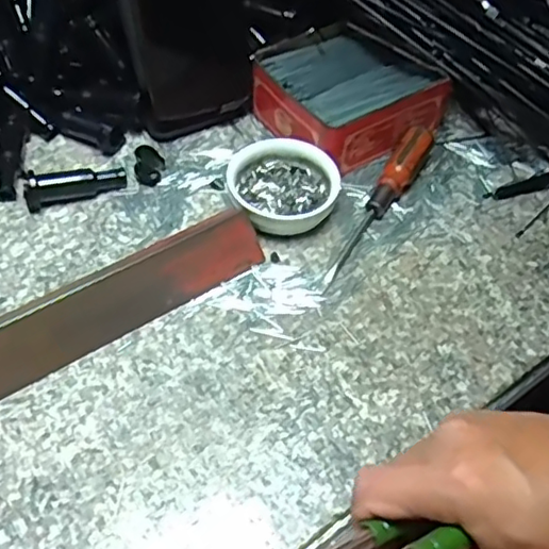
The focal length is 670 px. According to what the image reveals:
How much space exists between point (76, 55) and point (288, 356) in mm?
292

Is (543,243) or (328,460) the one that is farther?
(543,243)

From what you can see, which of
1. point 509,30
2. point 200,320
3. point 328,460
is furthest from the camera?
point 509,30

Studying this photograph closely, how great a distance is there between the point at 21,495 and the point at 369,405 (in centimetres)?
18.3

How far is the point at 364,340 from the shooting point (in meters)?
0.393

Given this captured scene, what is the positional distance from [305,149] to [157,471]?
234mm

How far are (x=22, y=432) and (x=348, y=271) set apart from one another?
0.211 metres

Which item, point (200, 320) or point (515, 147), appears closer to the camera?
point (200, 320)

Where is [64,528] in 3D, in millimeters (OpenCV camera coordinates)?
(-100, 120, 317)

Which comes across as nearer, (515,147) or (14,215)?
(14,215)

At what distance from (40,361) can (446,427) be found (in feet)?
0.715

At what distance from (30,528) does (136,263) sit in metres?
0.147

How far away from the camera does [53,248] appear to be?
423 mm

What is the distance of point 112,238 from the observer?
16.97 inches

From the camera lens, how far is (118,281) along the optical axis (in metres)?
0.379

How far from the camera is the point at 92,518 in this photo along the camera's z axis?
321 millimetres

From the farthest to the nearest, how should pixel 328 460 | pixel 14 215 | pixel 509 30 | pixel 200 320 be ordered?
pixel 509 30
pixel 14 215
pixel 200 320
pixel 328 460

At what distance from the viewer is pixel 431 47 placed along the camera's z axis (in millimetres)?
481

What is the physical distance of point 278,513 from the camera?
1.071ft

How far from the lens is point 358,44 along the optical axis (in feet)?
1.716

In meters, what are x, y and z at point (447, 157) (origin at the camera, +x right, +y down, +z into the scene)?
(0.130, -0.088, 0.499)

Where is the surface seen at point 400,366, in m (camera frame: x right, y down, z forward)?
(0.072, 0.053, 0.383)

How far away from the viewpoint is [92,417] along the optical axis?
0.353 meters
